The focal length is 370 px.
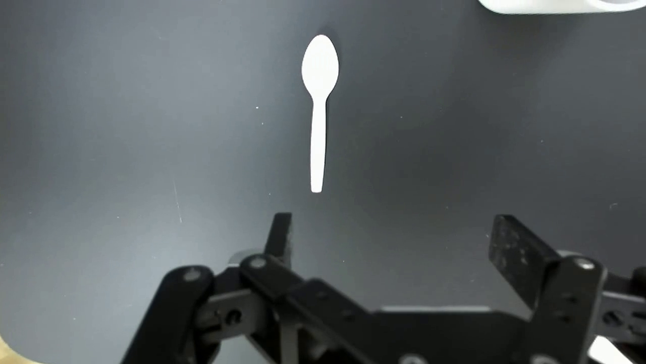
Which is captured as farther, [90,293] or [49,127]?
[90,293]

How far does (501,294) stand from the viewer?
44.0 centimetres

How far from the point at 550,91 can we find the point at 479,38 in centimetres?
9.1

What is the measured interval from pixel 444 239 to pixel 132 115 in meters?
0.337

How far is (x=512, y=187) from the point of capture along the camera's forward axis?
15.34 inches

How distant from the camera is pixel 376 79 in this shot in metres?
0.339

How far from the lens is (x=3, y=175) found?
13.62 inches

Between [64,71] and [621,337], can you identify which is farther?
[64,71]

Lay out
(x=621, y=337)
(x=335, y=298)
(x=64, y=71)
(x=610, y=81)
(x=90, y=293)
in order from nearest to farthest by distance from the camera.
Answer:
1. (x=335, y=298)
2. (x=621, y=337)
3. (x=64, y=71)
4. (x=610, y=81)
5. (x=90, y=293)

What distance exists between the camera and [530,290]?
131mm

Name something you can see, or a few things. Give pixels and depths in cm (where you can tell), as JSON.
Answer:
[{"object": "spoon", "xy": [319, 108], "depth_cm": 34.0}, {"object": "cup", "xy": [545, 5]}]

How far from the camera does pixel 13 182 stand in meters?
0.349

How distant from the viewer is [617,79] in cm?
35.6

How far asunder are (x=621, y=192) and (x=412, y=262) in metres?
0.237

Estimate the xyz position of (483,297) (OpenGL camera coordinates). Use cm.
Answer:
(18.8, -13.4, -43.9)

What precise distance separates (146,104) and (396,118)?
0.230 metres

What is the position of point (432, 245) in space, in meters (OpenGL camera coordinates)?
(0.119, -0.068, -0.408)

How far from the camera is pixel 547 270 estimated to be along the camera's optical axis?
0.402 ft
